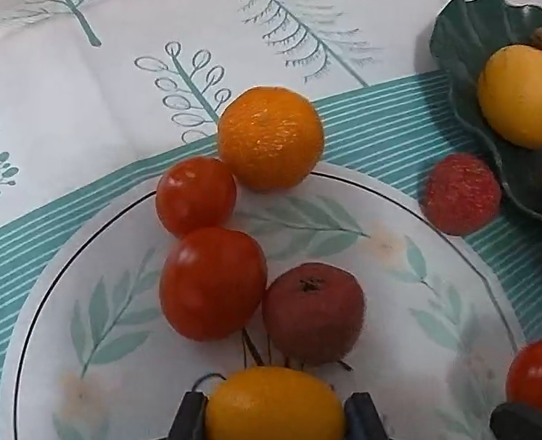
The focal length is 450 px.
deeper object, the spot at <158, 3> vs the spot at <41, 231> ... The spot at <158, 3>.
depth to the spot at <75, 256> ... 15.6 cm.
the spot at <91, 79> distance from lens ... 20.3 cm.
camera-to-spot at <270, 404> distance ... 10.1 cm.
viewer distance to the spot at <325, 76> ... 22.3 cm.
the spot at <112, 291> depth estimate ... 15.1 cm.
